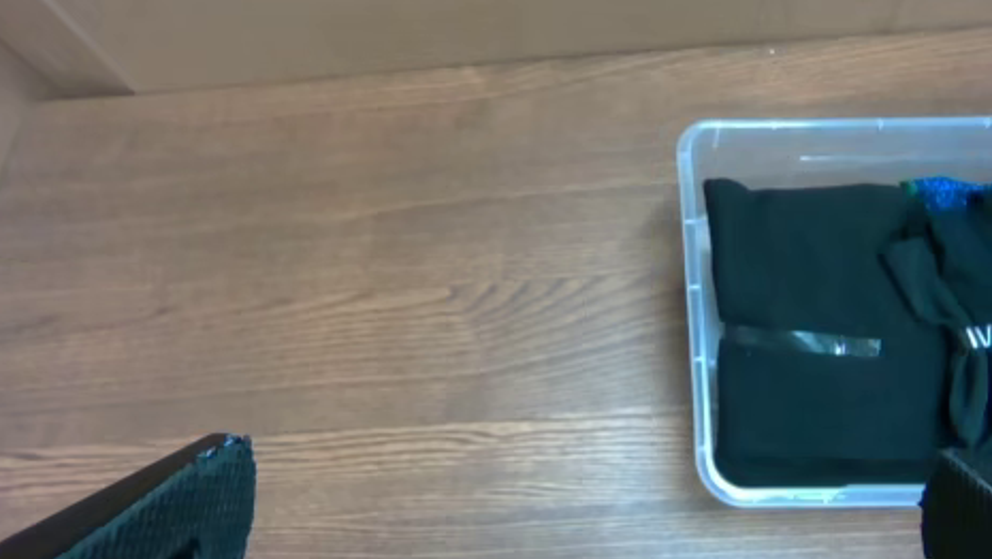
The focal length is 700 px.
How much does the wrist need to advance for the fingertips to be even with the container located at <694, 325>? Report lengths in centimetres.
32.0 centimeters
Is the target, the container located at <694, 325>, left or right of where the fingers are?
right
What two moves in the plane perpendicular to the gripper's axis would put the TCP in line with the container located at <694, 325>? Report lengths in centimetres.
right 7.2 centimeters and down 19.0 centimeters
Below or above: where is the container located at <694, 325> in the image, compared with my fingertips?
above
